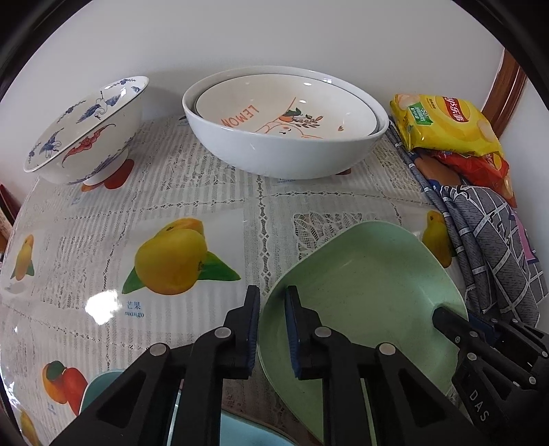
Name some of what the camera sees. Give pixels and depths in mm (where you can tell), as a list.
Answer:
- pale blue dish (103,387)
- desk (192,206): 169 mm
- large white bowl (284,144): 121 mm
- blue-and-white footed bowl (89,130)
- lemon-print plate (284,106): 231 mm

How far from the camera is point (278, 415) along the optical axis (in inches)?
3.81

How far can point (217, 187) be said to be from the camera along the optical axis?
0.594 feet

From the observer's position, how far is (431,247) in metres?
0.16

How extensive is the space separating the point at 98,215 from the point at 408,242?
0.28 m

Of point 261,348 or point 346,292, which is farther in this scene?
point 346,292

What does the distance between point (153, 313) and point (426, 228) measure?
0.812ft

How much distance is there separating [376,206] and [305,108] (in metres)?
0.15

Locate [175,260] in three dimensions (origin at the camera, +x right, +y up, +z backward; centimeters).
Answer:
(-6.7, -1.5, -13.8)

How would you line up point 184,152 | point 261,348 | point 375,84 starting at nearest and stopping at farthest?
1. point 261,348
2. point 184,152
3. point 375,84

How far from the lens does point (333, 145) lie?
0.398 ft

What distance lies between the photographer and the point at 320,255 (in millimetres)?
129

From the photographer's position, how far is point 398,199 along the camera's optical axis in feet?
0.63

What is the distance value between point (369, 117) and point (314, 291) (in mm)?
177

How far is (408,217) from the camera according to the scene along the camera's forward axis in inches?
6.74

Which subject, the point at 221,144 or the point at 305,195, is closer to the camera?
the point at 221,144

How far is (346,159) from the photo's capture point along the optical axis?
144 millimetres

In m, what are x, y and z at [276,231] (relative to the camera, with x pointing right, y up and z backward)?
(0.004, 0.006, -0.158)
